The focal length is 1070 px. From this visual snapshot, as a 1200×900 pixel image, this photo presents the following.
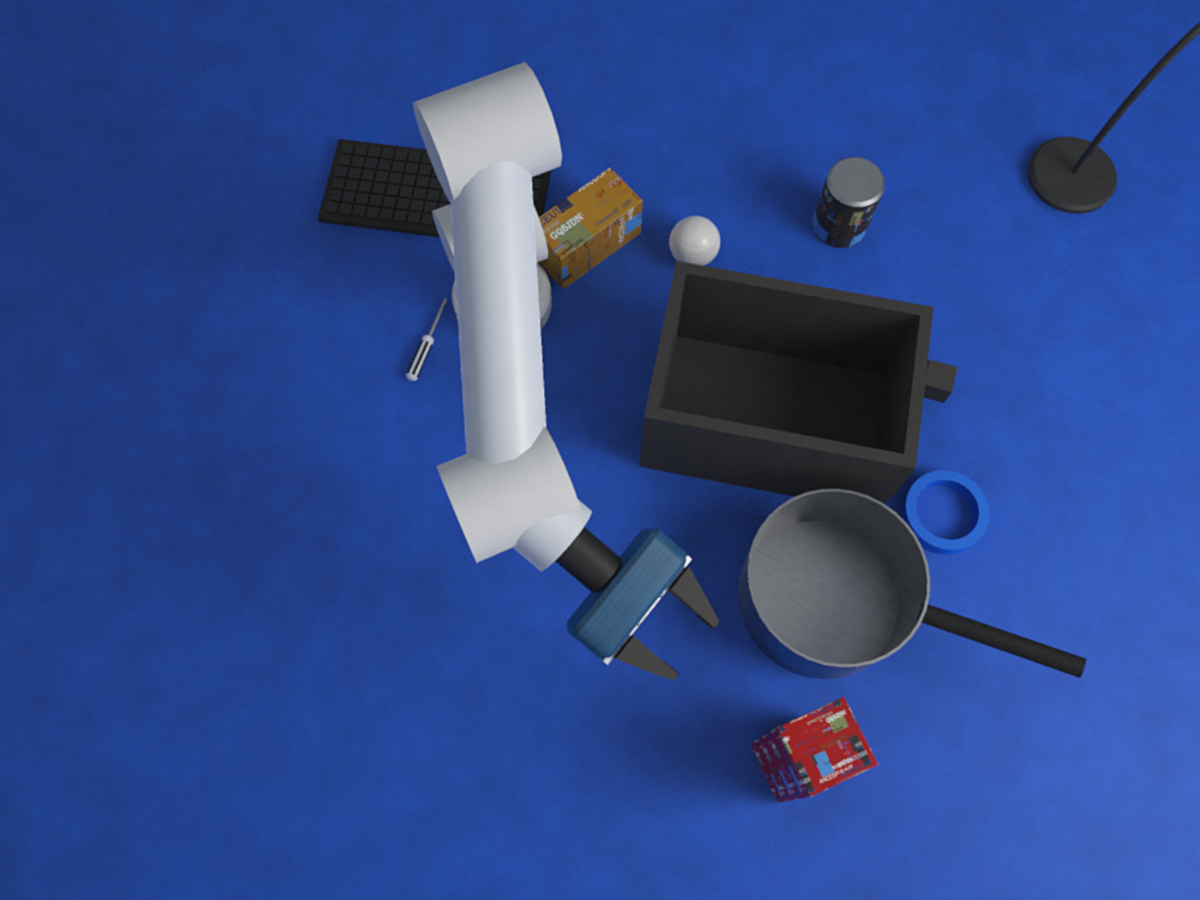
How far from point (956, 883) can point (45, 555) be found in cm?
113.1

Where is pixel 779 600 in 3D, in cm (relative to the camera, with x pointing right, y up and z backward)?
(21.5, -18.0, -127.7)

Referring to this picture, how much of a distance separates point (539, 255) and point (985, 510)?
618 mm

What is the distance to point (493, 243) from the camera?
0.948 meters

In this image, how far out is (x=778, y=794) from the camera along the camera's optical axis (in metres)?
1.175

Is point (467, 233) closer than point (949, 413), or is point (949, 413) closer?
point (467, 233)

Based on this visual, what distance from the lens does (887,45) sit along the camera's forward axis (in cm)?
155.9

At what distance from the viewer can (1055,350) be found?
1392mm

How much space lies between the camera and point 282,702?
1.242m

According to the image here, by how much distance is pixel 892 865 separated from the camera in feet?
3.874

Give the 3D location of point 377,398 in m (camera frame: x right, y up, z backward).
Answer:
(-0.286, 0.066, -1.372)

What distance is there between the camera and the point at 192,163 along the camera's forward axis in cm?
149.3

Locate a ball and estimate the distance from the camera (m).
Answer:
[694,240], 1.377 m

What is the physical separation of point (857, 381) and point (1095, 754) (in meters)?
0.519

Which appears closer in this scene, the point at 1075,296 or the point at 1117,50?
the point at 1075,296

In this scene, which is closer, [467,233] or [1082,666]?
[467,233]

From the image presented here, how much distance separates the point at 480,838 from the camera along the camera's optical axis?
1.191m

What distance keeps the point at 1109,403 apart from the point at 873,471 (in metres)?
0.397
